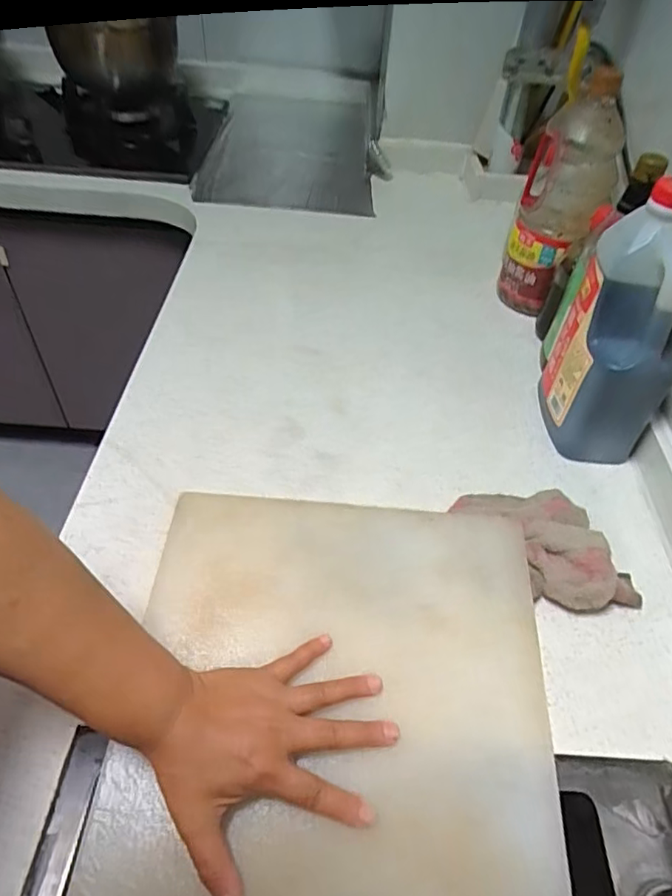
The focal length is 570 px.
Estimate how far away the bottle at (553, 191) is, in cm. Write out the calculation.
Edge pixels: (611, 65), (526, 315)
Physical size ~ 35.7 cm
Size in the image = sqrt((611 - 526)**2 + (315 - 65)**2) = 264 px
Depth = focal length * physical size / size in the image = 570 * 35.7 / 264 = 77.1 cm
